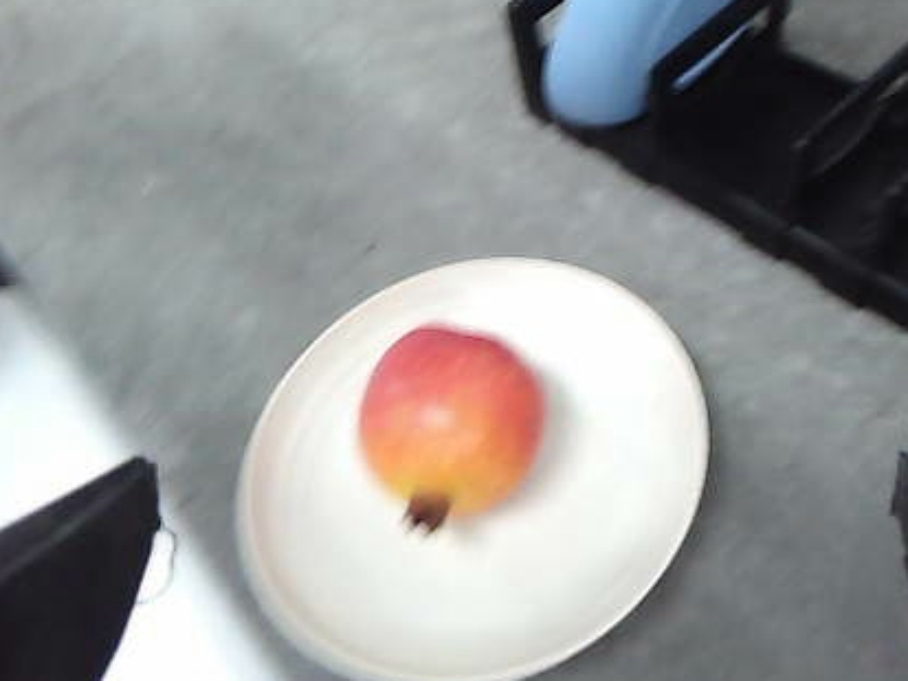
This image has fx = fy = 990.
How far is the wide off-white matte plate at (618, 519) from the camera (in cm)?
42.0
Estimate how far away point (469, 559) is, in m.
0.415
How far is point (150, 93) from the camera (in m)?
0.673
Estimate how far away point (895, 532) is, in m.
0.112
